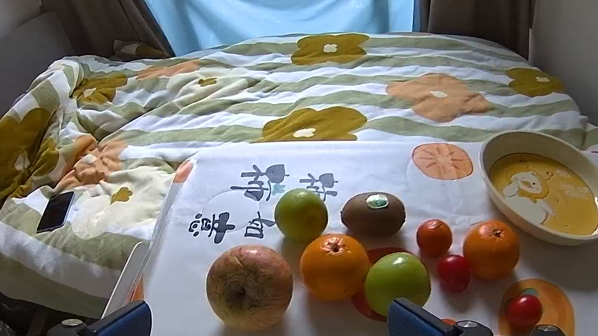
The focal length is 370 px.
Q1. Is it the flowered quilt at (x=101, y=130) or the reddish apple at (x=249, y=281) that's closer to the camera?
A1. The reddish apple is closest.

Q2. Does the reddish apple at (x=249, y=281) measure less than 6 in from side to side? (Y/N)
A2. Y

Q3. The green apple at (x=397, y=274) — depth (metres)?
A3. I'd estimate 0.280 m.

